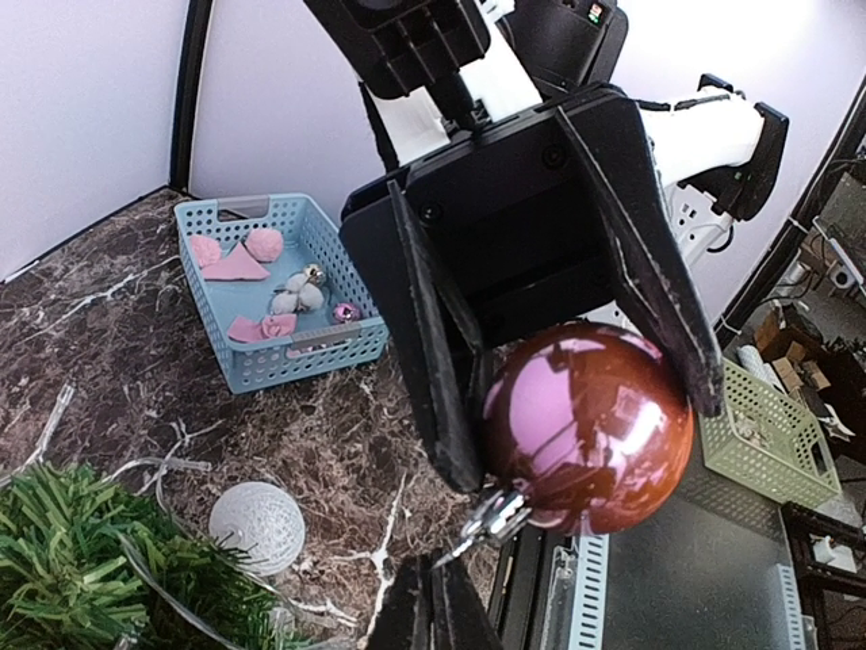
Would the shiny purple-red bauble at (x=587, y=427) have to move rightward in the picture to reach its centre? no
To set a sponge in the opposite half of the image from the shiny purple-red bauble, should the robot put it in the left or right half? left
